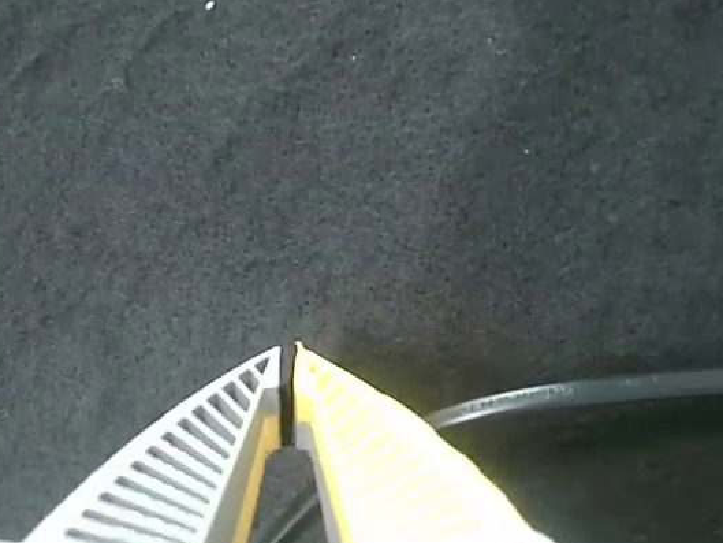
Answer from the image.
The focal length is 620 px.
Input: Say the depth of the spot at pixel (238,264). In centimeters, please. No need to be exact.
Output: 14 centimeters
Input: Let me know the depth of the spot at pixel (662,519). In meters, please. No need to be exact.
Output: 0.12 meters
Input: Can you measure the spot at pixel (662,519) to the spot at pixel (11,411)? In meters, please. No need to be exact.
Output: 0.15 meters
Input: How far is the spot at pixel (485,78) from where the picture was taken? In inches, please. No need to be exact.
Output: 5 inches
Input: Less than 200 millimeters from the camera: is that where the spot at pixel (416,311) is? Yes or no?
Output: Yes
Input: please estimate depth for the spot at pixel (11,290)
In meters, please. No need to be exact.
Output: 0.15 meters
